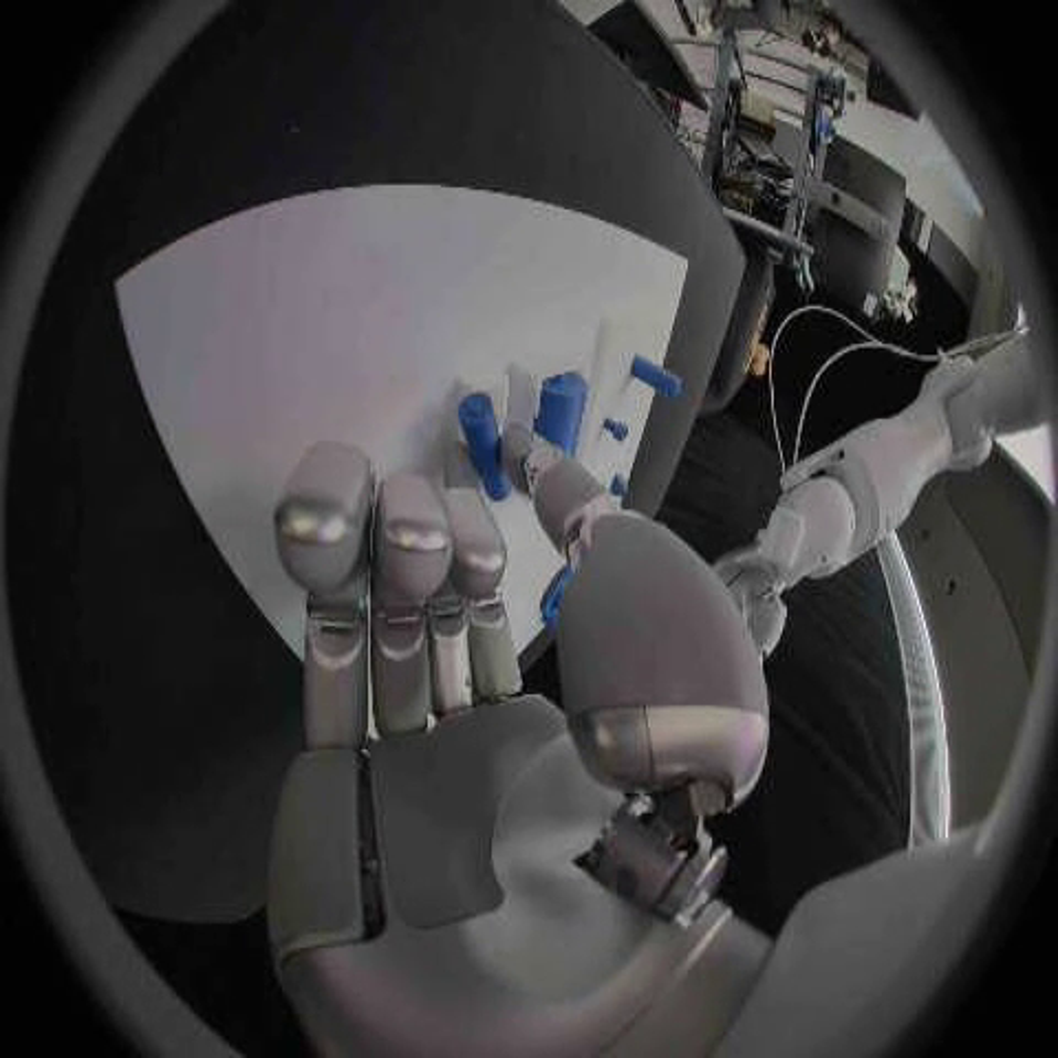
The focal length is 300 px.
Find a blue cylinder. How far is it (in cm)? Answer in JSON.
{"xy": [563, 397], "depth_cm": 14.0}
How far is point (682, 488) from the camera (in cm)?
155.5
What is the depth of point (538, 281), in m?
0.126
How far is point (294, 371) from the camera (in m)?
0.074
